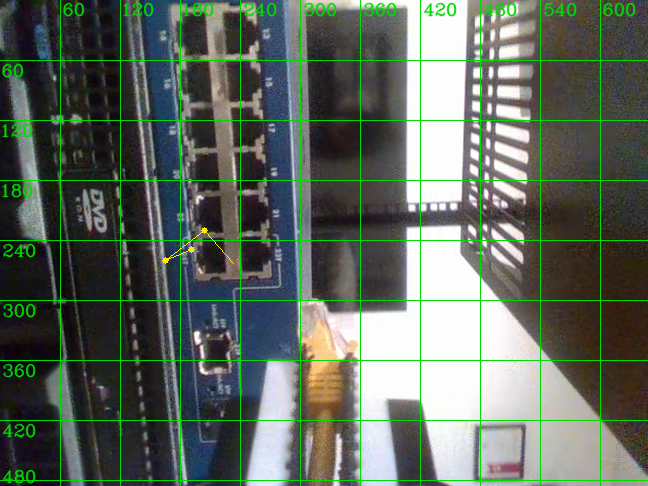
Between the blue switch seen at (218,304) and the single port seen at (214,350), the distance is 1.7 centimeters.
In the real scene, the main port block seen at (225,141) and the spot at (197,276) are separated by 4.7 centimeters, point to point.
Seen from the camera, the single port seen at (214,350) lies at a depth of 21.7 centimeters.
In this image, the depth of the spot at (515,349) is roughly 353.5 centimeters.
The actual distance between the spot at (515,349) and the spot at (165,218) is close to 356.6 centimeters.
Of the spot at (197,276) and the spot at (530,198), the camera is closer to the spot at (197,276).
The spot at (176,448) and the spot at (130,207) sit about 8.9 centimeters from each other.
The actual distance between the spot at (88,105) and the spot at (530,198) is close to 32.8 centimeters.
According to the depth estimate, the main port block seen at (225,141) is 19.9 centimeters from the camera.
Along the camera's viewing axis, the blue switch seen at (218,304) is 21.3 centimeters out.
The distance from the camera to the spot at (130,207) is 19.2 centimeters.
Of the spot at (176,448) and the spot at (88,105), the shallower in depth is the spot at (88,105).
